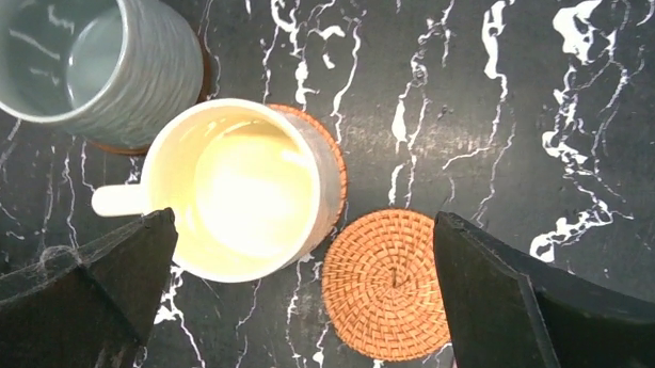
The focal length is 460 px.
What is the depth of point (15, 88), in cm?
24.8
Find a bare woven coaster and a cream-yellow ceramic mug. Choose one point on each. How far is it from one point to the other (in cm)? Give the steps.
Bare woven coaster: at (379, 280), depth ≈ 30.3 cm
Cream-yellow ceramic mug: at (240, 168), depth ≈ 30.9 cm
Gap in the image plane ≈ 11.8 cm
Depth gap = 30.9 - 30.3 = 0.6 cm
Distance = sqrt(gap in the image plane^2 + depth gap^2) = sqrt(11.8^2 + 0.6^2) = 11.8 cm
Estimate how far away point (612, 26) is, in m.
0.30
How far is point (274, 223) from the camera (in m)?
0.31
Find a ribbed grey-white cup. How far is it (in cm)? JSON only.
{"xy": [80, 56], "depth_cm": 31.5}
